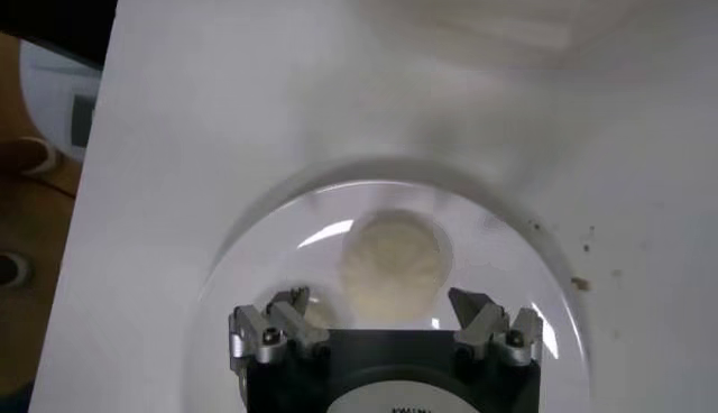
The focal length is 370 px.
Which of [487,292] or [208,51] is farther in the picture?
[208,51]

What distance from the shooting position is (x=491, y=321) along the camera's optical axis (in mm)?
164

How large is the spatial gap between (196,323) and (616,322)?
0.340 meters

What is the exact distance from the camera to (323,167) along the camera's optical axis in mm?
317

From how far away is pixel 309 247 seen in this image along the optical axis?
0.301 metres

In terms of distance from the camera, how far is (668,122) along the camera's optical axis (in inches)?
11.90

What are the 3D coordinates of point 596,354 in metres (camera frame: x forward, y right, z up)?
(0.297, 0.190, -0.119)

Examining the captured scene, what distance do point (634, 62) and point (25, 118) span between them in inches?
50.39

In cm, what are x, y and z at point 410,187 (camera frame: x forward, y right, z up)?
(28.9, 3.7, 1.6)

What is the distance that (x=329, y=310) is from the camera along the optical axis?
0.995 ft

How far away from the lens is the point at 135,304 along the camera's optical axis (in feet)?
1.049

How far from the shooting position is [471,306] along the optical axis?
192mm

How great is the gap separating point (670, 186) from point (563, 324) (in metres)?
0.146

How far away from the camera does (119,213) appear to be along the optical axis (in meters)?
0.325

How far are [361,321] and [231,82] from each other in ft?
0.775

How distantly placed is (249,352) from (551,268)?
25.3 cm

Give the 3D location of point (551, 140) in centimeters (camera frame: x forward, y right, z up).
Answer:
(30.7, 15.8, 5.6)

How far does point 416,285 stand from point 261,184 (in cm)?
15.7

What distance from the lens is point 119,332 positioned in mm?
319

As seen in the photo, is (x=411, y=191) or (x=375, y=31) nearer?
(x=411, y=191)
